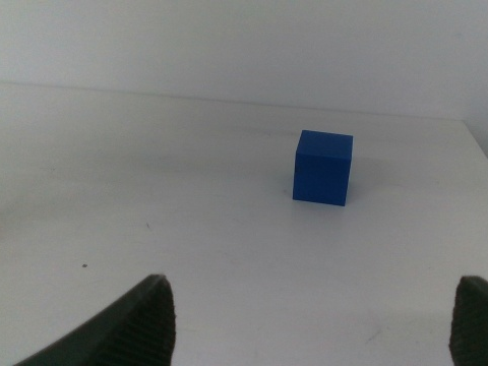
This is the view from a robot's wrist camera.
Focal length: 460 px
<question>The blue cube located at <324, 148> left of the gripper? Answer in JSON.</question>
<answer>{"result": false}</answer>
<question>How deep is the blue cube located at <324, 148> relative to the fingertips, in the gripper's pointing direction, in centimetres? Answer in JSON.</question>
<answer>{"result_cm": 31.4}</answer>
